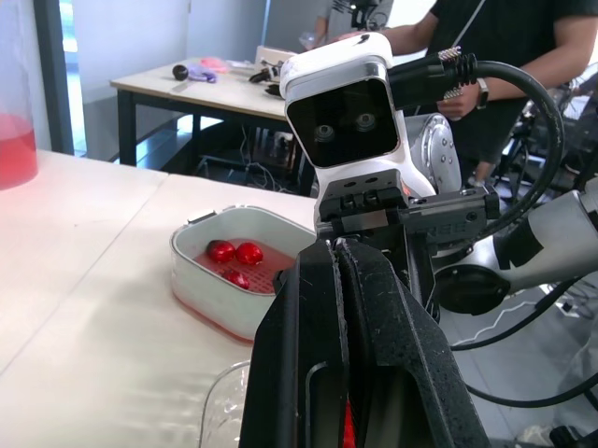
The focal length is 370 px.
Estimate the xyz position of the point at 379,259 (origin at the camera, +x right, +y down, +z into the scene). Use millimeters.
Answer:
(17, 7, 79)

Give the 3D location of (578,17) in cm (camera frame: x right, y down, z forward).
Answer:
(64.8, -48.3, 84.4)

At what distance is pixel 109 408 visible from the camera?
285 mm

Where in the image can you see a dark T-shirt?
(486, 57)

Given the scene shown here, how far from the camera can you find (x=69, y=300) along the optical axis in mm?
373

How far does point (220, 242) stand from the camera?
1.432ft

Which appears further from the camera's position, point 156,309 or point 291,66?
point 156,309

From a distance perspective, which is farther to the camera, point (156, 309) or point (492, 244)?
point (156, 309)

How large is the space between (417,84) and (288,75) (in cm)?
5.0

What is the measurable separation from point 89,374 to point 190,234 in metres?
0.165

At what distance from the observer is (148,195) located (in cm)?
60.3

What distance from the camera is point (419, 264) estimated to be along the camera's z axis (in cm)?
14.7

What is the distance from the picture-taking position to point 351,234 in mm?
156

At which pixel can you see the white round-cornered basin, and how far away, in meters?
(210,295), 0.349 meters

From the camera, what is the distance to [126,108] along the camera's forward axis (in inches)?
46.98

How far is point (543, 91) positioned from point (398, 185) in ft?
0.200

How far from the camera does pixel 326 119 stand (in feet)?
0.487

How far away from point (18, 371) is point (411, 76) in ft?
1.186

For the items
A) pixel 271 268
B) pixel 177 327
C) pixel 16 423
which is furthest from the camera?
pixel 271 268
